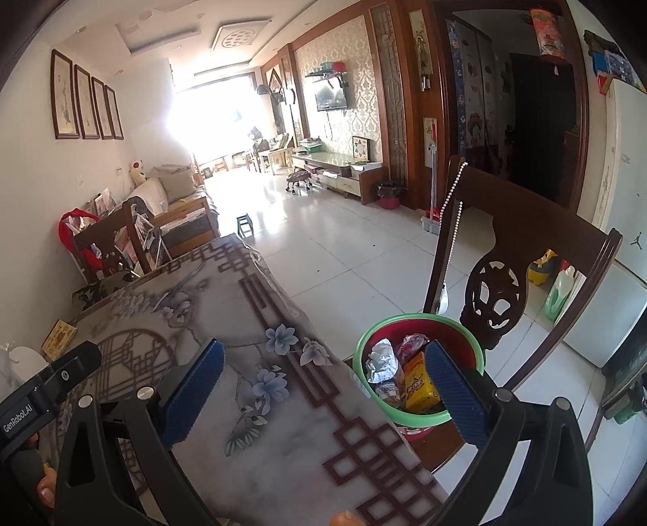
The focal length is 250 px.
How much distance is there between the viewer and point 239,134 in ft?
14.765

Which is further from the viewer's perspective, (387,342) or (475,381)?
(387,342)

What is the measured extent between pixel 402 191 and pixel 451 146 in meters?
0.776

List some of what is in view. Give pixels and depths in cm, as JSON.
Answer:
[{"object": "dark wooden chair", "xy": [526, 259], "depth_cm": 37.6}, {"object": "crumpled silver wrapper", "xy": [380, 360], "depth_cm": 43.2}, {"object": "yellow packet", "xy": [419, 382], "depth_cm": 40.7}, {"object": "green-rimmed basin", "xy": [360, 352], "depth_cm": 44.4}, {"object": "reddish wrapper", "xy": [411, 344], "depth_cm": 51.6}]

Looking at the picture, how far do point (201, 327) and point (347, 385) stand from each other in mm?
311

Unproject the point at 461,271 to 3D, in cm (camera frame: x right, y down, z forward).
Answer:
(98.5, -1.1, 159.2)

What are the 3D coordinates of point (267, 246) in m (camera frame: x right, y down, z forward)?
(-0.517, -0.245, 2.253)

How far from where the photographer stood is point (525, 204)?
348 mm

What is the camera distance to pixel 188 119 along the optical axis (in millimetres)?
3761

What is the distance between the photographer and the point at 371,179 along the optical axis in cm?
256.7

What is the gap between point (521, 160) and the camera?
2383 millimetres

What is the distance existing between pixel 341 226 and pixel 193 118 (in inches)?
163.96

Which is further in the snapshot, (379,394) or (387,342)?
(387,342)

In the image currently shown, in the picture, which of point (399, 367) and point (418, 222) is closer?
point (399, 367)

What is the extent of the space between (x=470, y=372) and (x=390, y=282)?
5.220ft

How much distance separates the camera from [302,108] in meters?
3.501

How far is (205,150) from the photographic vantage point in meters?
4.302

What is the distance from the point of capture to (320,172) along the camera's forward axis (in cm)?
318.3
